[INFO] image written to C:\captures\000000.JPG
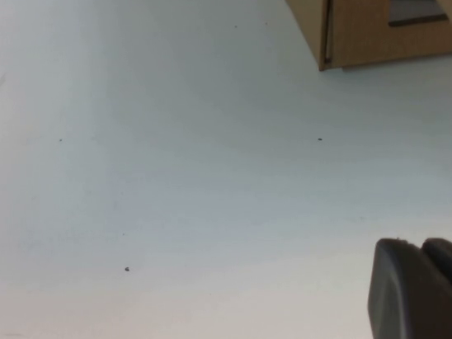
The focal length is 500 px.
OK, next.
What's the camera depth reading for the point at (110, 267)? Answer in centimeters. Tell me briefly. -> I'd say 31.8 centimetres.
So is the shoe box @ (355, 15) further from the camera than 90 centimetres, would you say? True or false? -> False
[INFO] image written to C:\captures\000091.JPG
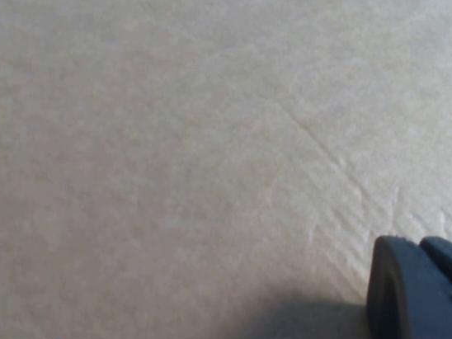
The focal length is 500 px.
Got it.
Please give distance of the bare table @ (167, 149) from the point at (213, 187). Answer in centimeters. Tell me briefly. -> About 1.5 centimetres.
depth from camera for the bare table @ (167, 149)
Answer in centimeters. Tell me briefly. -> About 12.5 centimetres.
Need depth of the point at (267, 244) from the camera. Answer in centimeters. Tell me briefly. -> About 11.6 centimetres from the camera.
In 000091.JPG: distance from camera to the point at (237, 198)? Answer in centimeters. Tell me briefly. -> Estimated at 12.1 centimetres.
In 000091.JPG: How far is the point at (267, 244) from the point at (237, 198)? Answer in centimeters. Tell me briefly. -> 1.3 centimetres or so.
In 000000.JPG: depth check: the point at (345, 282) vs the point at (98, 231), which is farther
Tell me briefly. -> The point at (98, 231) is farther.
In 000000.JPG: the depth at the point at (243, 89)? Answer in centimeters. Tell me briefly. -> 45.9 centimetres or so.
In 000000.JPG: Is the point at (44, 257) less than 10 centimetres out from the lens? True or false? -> False
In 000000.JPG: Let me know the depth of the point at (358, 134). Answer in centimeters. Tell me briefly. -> About 38.9 centimetres from the camera.
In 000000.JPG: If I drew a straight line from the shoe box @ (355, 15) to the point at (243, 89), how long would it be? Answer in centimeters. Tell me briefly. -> I'd say 11.4 centimetres.
